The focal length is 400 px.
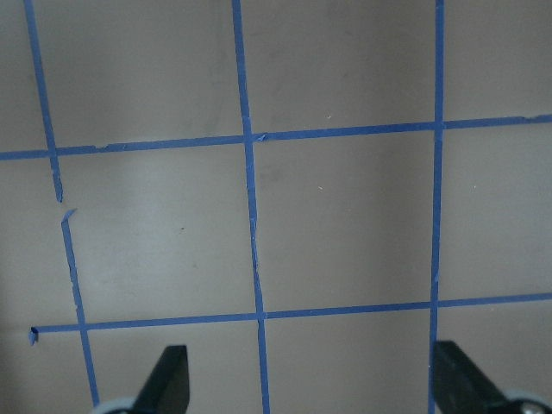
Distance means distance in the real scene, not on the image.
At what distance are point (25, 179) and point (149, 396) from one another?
1.602ft

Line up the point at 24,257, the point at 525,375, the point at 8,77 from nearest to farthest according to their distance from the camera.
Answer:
the point at 8,77
the point at 24,257
the point at 525,375

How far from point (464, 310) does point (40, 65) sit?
2.045 ft

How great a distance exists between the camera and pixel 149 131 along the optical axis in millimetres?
492

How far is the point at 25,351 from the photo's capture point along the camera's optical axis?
0.551 metres

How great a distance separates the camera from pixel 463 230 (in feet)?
1.711

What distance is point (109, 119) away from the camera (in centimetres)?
48.8

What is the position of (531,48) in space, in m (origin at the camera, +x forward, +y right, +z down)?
(0.475, 0.304, -0.191)

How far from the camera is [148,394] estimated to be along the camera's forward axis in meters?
0.113

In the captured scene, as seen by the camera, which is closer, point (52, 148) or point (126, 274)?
point (52, 148)

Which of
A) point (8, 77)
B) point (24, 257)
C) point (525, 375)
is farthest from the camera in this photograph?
point (525, 375)

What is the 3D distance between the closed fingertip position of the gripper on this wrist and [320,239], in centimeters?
36.5

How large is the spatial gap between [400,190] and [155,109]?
0.321 metres

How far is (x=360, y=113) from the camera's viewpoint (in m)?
0.490

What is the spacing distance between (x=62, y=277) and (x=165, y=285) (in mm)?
135

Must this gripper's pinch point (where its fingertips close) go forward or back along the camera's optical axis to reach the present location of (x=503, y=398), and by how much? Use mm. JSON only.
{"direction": "back", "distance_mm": 48}

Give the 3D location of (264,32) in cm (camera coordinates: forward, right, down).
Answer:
(46.9, -1.5, -20.7)

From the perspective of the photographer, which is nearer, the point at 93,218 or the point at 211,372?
the point at 93,218

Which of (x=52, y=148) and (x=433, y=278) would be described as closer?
(x=52, y=148)

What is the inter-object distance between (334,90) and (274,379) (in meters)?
0.398

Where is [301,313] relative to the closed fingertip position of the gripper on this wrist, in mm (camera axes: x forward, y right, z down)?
(383, 21, 85)

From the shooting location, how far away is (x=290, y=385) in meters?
0.566

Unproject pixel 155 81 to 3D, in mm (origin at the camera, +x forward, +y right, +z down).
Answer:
(480, -145, -152)

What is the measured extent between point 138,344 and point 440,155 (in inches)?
18.57

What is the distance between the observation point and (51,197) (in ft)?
1.662

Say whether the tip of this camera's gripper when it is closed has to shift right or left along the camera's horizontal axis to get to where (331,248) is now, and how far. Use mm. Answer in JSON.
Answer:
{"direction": "right", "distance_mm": 59}

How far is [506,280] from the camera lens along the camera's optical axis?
536mm
